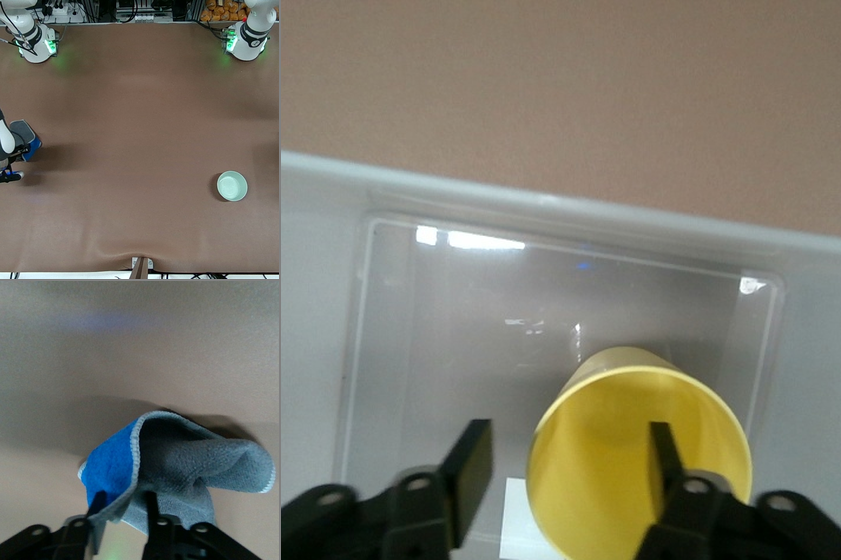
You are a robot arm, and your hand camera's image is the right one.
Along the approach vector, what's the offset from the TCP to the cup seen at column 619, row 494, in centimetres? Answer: 3.4 centimetres
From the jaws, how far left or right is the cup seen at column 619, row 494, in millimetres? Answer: 20 millimetres right
